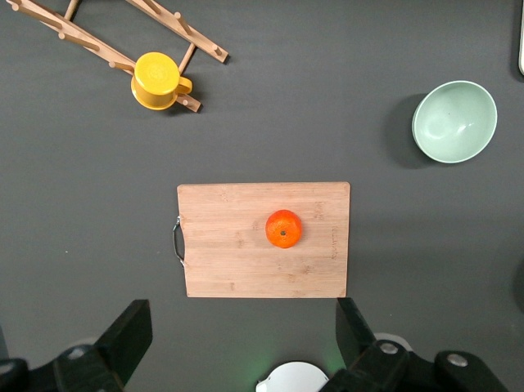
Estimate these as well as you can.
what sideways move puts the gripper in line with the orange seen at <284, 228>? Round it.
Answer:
Right: 4 cm.
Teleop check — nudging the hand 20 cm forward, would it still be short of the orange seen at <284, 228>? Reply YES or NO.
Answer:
YES.
